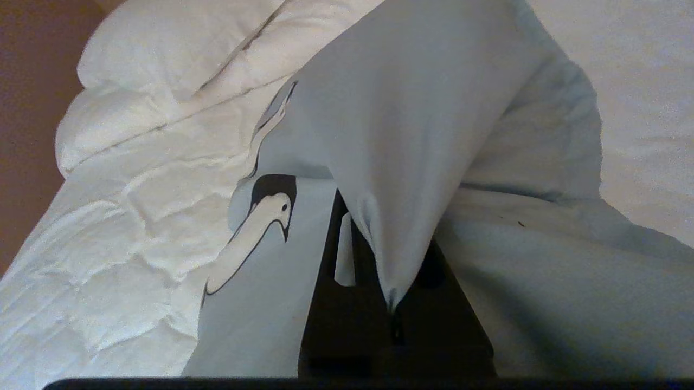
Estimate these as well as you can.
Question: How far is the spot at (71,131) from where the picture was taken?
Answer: Roughly 111.9 centimeters from the viewpoint.

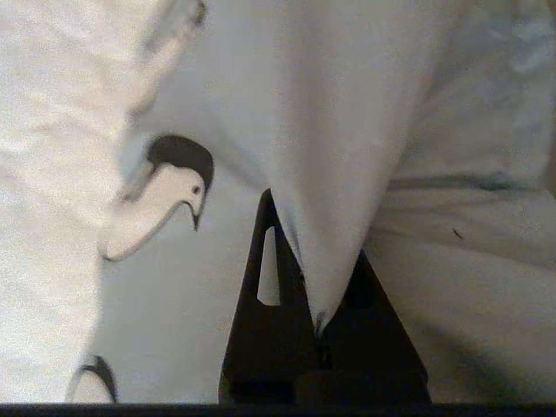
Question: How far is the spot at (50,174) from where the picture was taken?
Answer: Roughly 47.4 centimeters from the viewpoint.

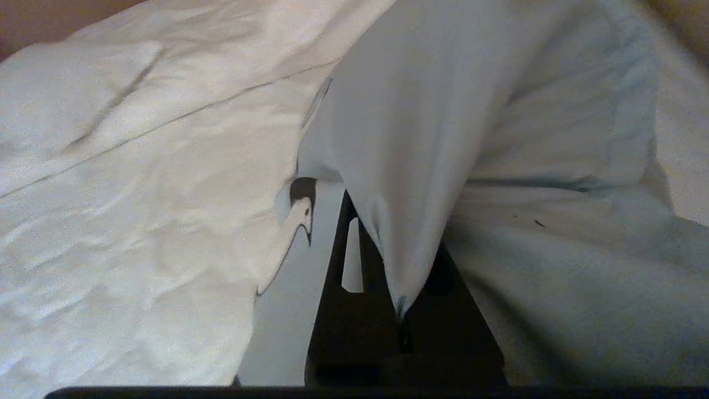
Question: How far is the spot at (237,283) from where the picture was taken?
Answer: Roughly 63.7 centimeters from the viewpoint.

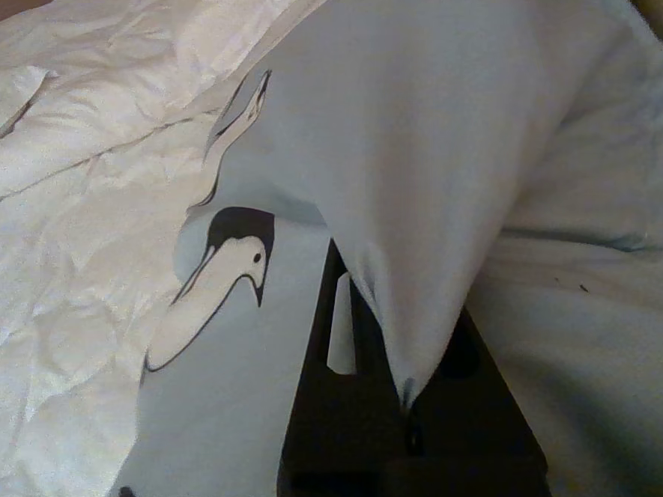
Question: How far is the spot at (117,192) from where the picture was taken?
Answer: Roughly 98.2 centimeters from the viewpoint.

